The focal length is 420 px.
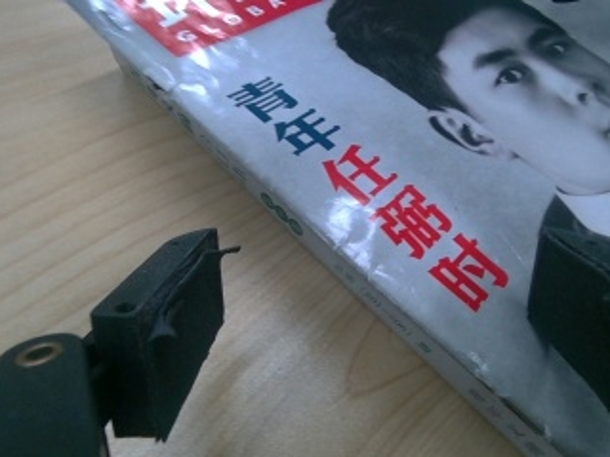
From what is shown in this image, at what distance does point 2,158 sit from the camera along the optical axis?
0.16m

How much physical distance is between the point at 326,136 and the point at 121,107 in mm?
100

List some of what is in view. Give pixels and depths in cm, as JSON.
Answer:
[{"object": "magazine", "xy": [500, 134], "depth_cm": 13.3}]

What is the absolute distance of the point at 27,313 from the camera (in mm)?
126

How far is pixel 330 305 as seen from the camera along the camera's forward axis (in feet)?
0.44

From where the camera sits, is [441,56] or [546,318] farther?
[441,56]

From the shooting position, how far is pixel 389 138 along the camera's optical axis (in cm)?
12.6

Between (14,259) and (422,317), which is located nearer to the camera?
(422,317)

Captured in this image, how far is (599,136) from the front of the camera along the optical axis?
13.8 centimetres

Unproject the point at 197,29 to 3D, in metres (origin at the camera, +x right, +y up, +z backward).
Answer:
(-0.040, 0.074, -0.156)

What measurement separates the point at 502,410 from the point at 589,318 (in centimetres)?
3.0

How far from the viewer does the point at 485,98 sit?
0.14 metres

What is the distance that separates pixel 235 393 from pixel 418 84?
0.391 ft

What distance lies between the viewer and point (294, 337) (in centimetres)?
12.8

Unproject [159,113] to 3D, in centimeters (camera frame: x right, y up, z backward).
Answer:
(-6.0, 4.8, -17.6)

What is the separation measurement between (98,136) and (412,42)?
0.423 ft

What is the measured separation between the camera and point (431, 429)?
117 mm

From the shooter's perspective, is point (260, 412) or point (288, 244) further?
point (288, 244)
